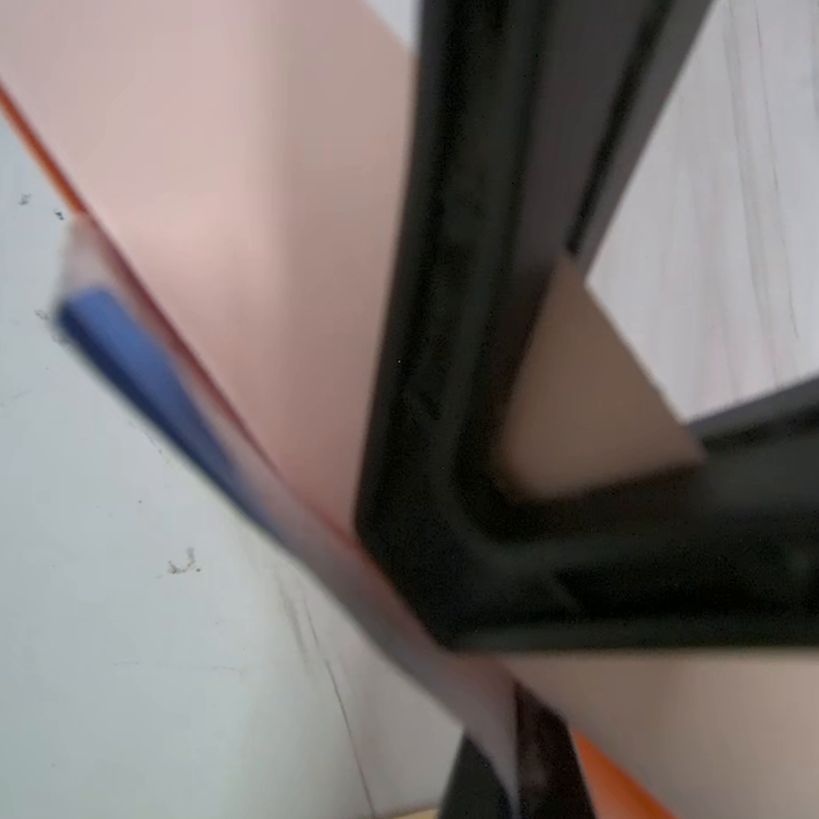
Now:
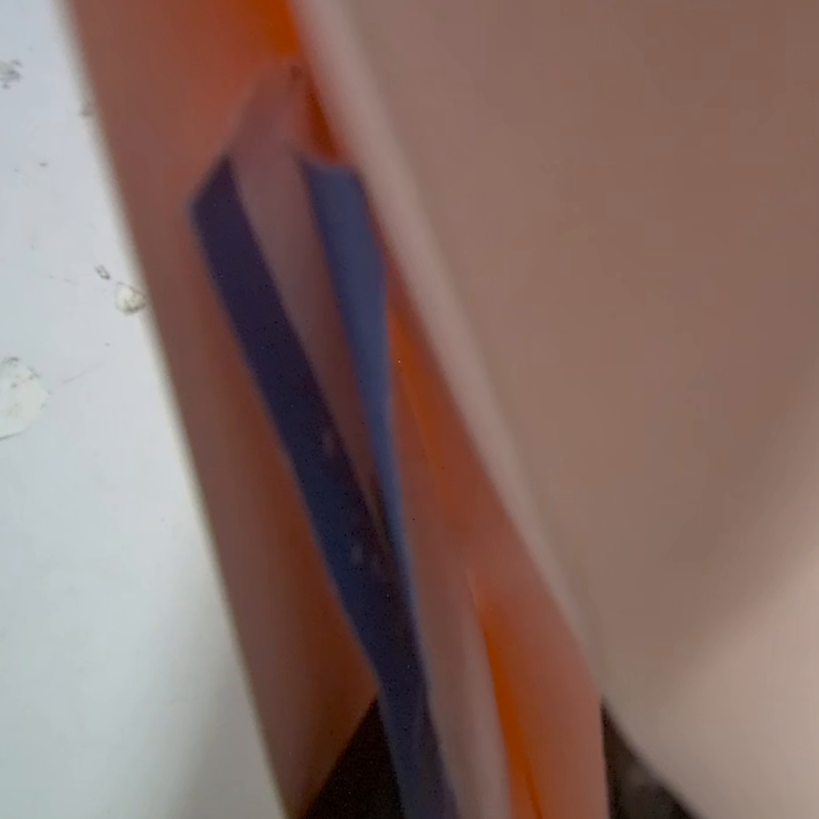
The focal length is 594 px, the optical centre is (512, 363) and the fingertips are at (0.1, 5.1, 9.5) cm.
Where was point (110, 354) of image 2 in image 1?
[50, 375]
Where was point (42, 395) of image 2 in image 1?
out of view
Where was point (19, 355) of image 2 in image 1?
out of view
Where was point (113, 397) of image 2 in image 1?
[53, 408]
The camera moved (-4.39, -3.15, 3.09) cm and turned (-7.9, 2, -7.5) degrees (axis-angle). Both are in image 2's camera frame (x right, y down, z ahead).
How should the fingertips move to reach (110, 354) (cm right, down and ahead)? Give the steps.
Match in image 1: (50, 375)
Lens distortion: small
With the camera's turn undone = (50, 375) rotated by (7.9, -2, 7.5) degrees = (17, 227)
Shift in y = 227 − 354 = -127 px
Pixels from centre = 227 − 363 = -136 px
Depth = (focal length × move down − pixels from centre × move ahead) ÷ shift = (594 × (-3.15) − (-136) × 3.09) ÷ (-127) = (-1871.1 − (-420.24)) ÷ (-127) = -1450.86 ÷ (-127) = 11.4 cm
Right of the camera = (x − centre x) × depth ÷ focal length = (110 − 512) × 11.4 ÷ 594 = -7.7 cm
Down from the camera = (y − centre y) × depth ÷ focal length = (354 − 363) × 11.4 ÷ 594 = -0.2 cm
Offset = (right, down, depth) − fingertips = (-7.7, -0.2, 11.4) − (0.1, 5.1, 9.5) = (-7.8, -5.3, 1.9) cm
Is that point where the fingertips would close? no
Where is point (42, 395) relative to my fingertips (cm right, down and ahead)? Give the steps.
Match in image 1: out of view, so can't triangulate
Depth ≈ 10.8 cm
Right of the camera = (x − centre x) × depth ÷ focal length = (42 − 512) × 10.8 ÷ 594 = -8.5 cm
Down from the camera = (y − centre y) × depth ÷ focal length = (395 − 363) × 10.8 ÷ 594 = 0.6 cm
Offset = (right, down, depth) − fingertips = (-8.5, 0.6, 10.8) − (0.1, 5.1, 9.5) = (-8.6, -4.5, 1.3) cm
Is that point where the fingertips would close? no
